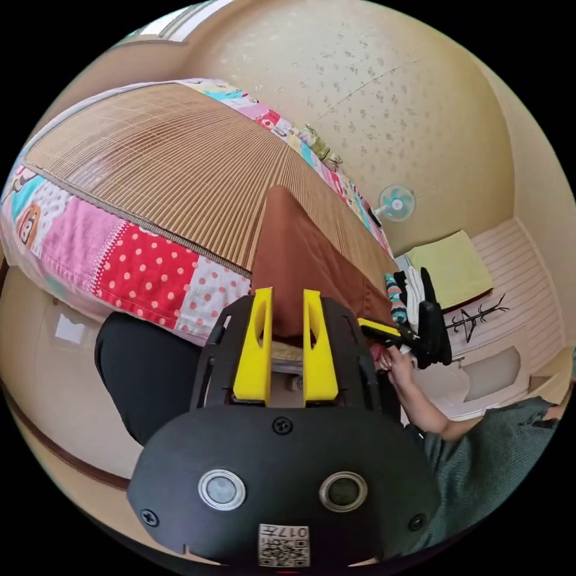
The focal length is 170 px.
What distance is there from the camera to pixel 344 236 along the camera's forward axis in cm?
71.0

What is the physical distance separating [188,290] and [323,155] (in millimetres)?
1571

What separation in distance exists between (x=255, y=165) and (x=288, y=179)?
6.23 inches

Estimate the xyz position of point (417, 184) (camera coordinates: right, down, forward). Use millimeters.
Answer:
(1448, -1250, 1358)

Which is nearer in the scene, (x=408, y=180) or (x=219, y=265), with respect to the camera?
(x=219, y=265)

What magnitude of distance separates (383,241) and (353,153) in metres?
0.943

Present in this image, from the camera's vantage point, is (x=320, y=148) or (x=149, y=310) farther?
(x=320, y=148)

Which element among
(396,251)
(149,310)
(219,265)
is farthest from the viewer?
(396,251)

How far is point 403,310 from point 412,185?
1.674 meters

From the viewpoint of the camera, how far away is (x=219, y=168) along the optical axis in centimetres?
31.1

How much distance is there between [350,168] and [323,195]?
114.9 cm

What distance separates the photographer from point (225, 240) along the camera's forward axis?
0.258 metres

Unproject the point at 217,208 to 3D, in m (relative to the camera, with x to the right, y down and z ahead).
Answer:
(-0.133, -0.156, 0.269)

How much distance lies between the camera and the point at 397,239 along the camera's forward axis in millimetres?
2089

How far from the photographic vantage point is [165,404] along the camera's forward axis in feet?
0.501

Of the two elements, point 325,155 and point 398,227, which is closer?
point 325,155

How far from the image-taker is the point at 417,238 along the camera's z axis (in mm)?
2012

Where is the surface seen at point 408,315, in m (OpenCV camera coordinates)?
(0.589, 0.110, 0.725)

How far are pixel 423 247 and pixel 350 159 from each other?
1.714 m

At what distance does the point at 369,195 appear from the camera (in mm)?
1626

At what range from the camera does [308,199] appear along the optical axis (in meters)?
0.585

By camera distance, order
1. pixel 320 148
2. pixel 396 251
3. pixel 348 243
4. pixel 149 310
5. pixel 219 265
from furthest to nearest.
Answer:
pixel 396 251 → pixel 320 148 → pixel 348 243 → pixel 219 265 → pixel 149 310

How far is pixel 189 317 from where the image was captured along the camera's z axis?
19.8cm
